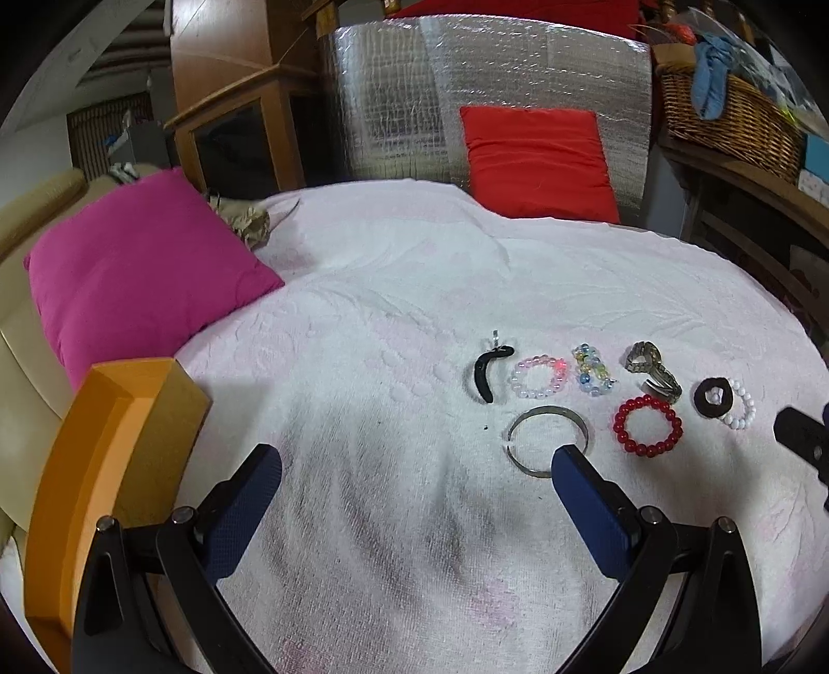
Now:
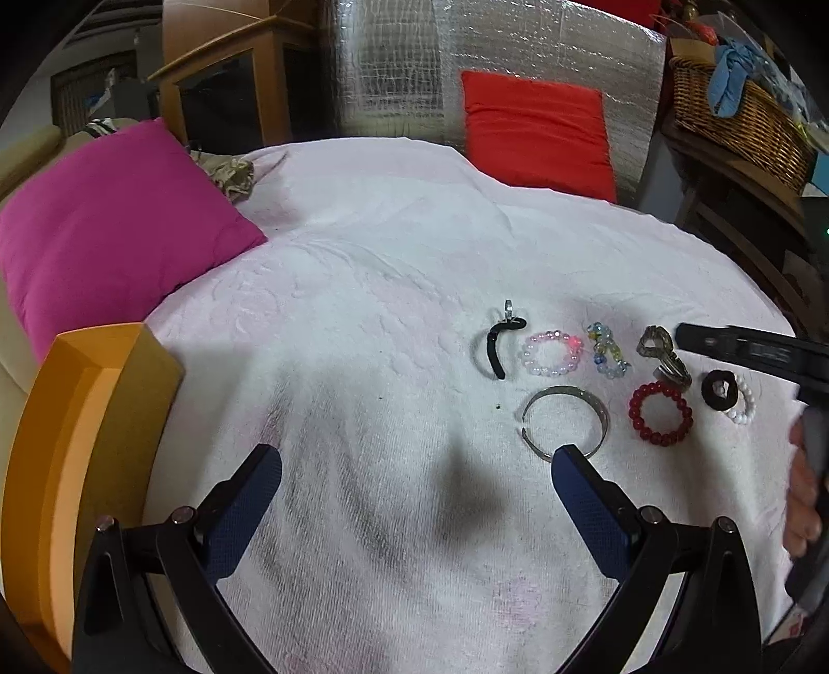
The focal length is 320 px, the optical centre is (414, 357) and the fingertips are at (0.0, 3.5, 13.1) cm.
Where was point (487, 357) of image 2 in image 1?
[474, 384]
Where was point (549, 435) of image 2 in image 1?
[532, 451]
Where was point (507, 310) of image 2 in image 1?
[494, 340]
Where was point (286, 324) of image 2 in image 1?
[299, 361]
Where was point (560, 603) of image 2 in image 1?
[538, 606]
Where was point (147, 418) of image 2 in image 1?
[176, 442]
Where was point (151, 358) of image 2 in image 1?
[181, 390]
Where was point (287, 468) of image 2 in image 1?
[296, 482]
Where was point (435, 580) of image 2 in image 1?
[419, 578]
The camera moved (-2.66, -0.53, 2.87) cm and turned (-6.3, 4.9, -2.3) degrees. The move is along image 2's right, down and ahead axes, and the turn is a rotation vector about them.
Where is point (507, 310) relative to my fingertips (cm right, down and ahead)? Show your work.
Same point in image 1: (494, 340)
Lens distortion: small
Corrected for the turn = (494, 340) rotated by (6.3, -4.9, 2.3) degrees = (467, 308)
Parallax in x = 467 − 507 = -40 px
Pixels from centre = 467 − 414 = 53 px
Depth = (focal length × move right − pixels from centre × move ahead) ÷ parallax = (320 × (-2.66) − 53 × 2.87) ÷ (-40) = (-851.2 − 152.11) ÷ (-40) = -1003.31 ÷ (-40) = 25.1 cm
Right of the camera ≈ 7.5 cm
Down from the camera ≈ -3.7 cm
Offset = (right, down, depth) − fingertips = (7.5, -3.7, 25.1) − (0.0, 3.5, 13.1) = (7.5, -7.2, 12.0) cm
Between the fingers? no
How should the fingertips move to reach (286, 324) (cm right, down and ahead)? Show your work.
Same point in image 1: (299, 361)
Lens distortion: too large to triangulate
Depth by eye ≈ 26.4 cm
Right of the camera ≈ -11.2 cm
Down from the camera ≈ -2.9 cm
Offset = (right, down, depth) − fingertips = (-11.2, -2.9, 26.4) − (0.0, 3.5, 13.1) = (-11.2, -6.4, 13.3) cm
Between the fingers? no
